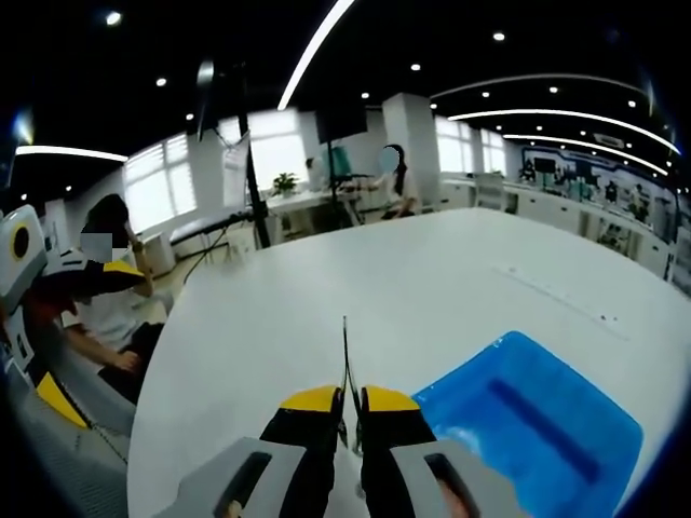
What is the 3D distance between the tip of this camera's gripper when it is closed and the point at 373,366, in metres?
0.084

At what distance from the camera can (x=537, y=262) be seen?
346mm

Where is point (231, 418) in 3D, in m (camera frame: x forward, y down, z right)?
(0.154, 0.123, -0.102)

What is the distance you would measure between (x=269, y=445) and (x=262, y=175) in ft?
14.356

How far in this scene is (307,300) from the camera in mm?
330

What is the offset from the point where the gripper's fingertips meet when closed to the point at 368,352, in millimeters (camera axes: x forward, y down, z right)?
(97, 13, 17)

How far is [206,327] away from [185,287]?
0.228 meters

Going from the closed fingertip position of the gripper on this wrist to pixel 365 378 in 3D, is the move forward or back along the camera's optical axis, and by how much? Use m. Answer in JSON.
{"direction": "forward", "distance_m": 0.067}

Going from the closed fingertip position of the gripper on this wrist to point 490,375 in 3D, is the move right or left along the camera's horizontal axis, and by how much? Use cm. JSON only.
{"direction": "right", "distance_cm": 10.8}

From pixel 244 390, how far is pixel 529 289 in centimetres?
40.1

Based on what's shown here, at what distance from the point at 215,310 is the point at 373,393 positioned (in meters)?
0.331

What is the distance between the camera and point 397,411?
75 millimetres

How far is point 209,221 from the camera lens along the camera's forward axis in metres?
0.578

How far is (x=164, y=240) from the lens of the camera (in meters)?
2.965

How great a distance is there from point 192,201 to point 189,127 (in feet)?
4.851

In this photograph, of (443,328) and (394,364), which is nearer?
(394,364)

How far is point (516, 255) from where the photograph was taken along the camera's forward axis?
39.1 centimetres

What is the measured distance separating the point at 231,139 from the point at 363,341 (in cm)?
448.0

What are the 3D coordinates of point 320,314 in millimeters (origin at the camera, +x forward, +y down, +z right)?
(293, 48, -36)

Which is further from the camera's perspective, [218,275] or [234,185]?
[234,185]

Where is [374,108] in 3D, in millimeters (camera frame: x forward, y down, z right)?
(3833, -3569, 549)

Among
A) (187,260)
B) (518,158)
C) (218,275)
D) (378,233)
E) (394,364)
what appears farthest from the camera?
(518,158)

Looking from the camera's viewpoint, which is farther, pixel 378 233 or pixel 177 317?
pixel 378 233

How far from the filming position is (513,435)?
0.104 m

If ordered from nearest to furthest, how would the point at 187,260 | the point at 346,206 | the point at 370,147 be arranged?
1. the point at 346,206
2. the point at 187,260
3. the point at 370,147

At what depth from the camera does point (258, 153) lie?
11.469 feet

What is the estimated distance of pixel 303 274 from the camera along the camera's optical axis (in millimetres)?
416
